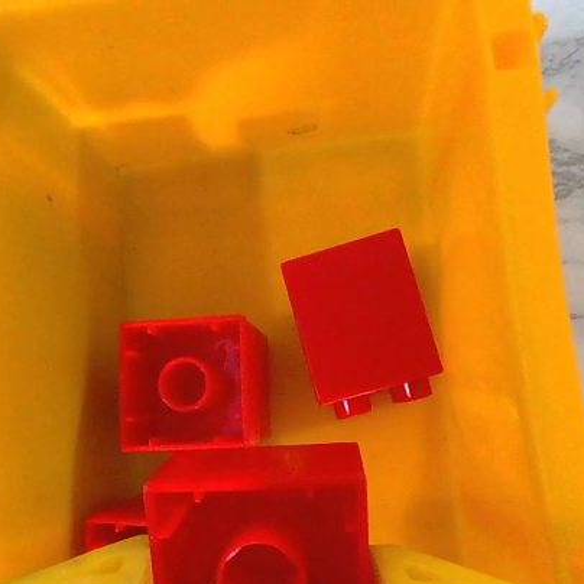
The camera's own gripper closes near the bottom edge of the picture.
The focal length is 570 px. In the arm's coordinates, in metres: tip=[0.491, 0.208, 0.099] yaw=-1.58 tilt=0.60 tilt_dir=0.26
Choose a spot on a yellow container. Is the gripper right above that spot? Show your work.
Yellow container: pixel (20, 217)
Where the gripper would land: (267, 571)
Offset right in the image: about -0.063 m
Offset up in the image: about 0.072 m
Image right, in the arm's axes = (cos(yaw), sin(yaw)) = (cos(-1.58), sin(-1.58)) = (-0.009, -1.000)
Image up, in the arm's axes = (-sin(yaw), cos(yaw)) = (1.000, -0.009)
Move = offset right * image right + offset up * image up = -0.063 * (-0.009, -1.000) + 0.072 * (1.000, -0.009) = (0.073, 0.062) m
New position = tip + move = (0.491, 0.208) + (0.073, 0.062) = (0.564, 0.270) m
Length of the move = sqrt(0.073^2 + 0.062^2) = 0.096 m
Lined up (within 0.02 m)? 0.096 >= 0.02, so no
